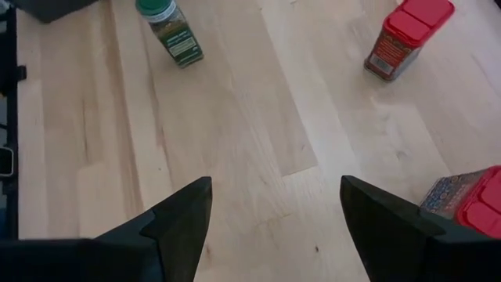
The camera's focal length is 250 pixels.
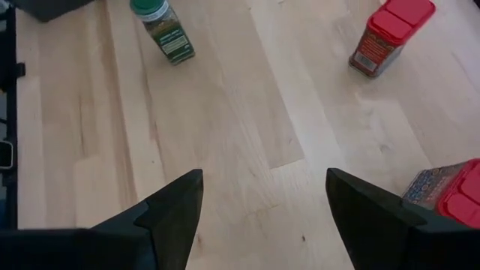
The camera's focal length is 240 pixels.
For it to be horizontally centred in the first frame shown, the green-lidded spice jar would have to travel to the right.
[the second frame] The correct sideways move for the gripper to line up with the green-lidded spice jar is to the left.
